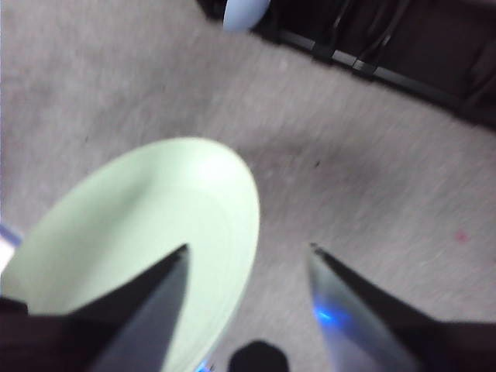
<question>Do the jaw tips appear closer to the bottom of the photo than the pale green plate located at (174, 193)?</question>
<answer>Yes.</answer>
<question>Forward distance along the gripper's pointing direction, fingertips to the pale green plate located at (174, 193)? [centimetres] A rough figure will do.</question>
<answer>I'd say 15 centimetres.</answer>
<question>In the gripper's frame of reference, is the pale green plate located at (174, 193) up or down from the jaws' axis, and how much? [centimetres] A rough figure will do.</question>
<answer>The gripper should go 4 centimetres down.</answer>
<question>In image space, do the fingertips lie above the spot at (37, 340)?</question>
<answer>Yes.</answer>
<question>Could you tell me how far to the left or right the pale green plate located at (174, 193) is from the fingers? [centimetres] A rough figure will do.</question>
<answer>About 6 centimetres left, I think.</answer>
